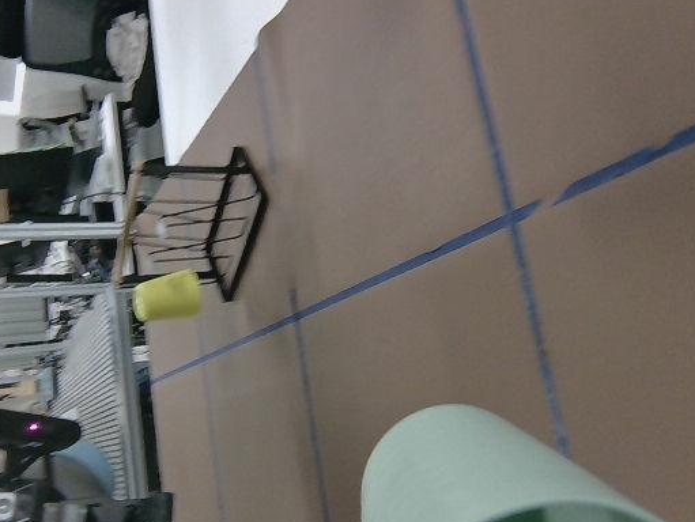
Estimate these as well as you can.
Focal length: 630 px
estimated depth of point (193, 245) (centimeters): 93
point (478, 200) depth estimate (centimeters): 50
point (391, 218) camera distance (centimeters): 58
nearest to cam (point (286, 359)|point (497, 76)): point (497, 76)
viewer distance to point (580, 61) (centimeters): 42
